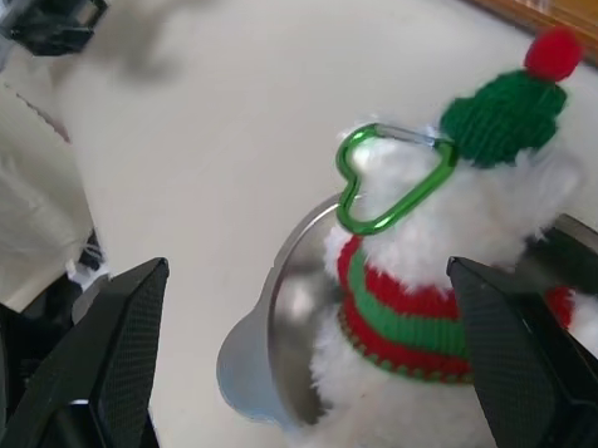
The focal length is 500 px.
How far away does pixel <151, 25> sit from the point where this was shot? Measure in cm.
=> Approximately 47.8 centimeters
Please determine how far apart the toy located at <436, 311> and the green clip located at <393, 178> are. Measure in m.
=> Approximately 0.043 meters
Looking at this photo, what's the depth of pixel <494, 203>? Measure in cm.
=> Approximately 14.5 centimeters
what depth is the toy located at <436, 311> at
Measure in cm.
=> Approximately 15.3 centimeters
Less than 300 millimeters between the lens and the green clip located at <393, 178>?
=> Yes
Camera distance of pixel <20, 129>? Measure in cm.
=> Approximately 100.3 centimeters
